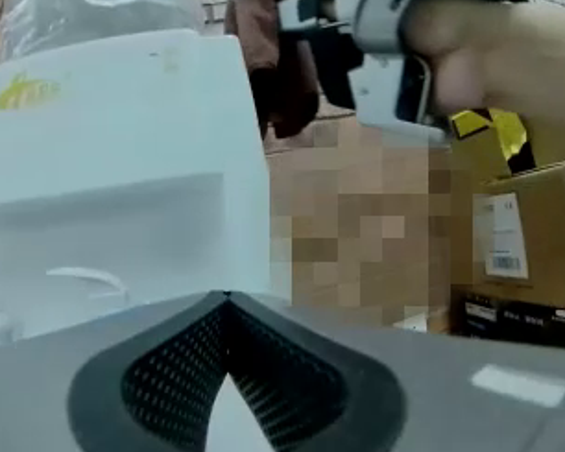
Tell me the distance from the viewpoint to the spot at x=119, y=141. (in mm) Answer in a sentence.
The spot at x=119, y=141 lies at roughly 133mm from the camera.
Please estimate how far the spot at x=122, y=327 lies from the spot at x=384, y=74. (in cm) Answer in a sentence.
In the real scene, the spot at x=122, y=327 and the spot at x=384, y=74 are separated by 19.1cm, point to point.
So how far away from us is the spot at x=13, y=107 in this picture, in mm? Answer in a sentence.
The spot at x=13, y=107 has a depth from the camera of 115mm.
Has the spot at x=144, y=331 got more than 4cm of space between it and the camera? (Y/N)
Y
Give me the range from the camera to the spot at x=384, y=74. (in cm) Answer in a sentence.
The camera is separated from the spot at x=384, y=74 by 16.1cm.
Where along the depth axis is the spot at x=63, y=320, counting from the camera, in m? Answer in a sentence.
The spot at x=63, y=320 has a depth from the camera of 0.158m.
